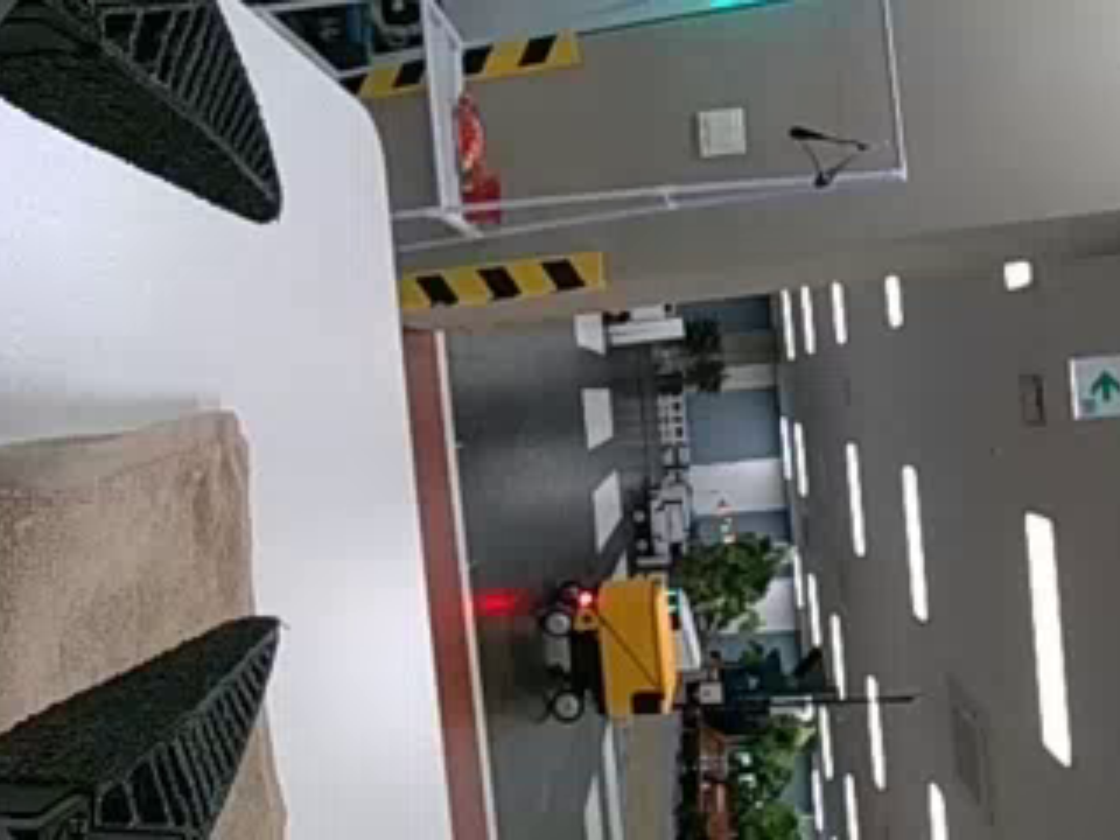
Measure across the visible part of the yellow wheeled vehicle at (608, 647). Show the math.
Real size ≈ 72.8 cm
Endpoints: (602, 585), (616, 714)
Apparent size = √((616 − 602)² + (714 − 585)²) = 130 px
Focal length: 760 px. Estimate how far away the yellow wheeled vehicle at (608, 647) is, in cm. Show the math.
Depth = focal length × real size / apparent size = 760 × 72.8 / 130 = 425.6 cm
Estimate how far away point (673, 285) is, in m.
2.365
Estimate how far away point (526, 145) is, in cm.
215.8
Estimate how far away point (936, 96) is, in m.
1.970
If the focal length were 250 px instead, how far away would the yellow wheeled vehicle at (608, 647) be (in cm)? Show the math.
Depth = focal length × real size / apparent size = 250 × 72.8 / 130 = 140.0 cm
